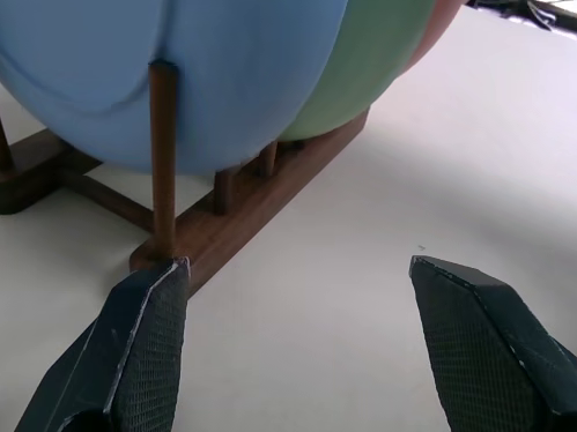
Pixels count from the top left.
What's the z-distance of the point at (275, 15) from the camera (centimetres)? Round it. 11cm.
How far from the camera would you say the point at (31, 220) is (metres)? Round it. 0.21m.
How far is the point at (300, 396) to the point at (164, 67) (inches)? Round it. 5in.
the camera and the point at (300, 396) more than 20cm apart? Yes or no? No.
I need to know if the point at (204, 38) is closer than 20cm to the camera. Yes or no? Yes.
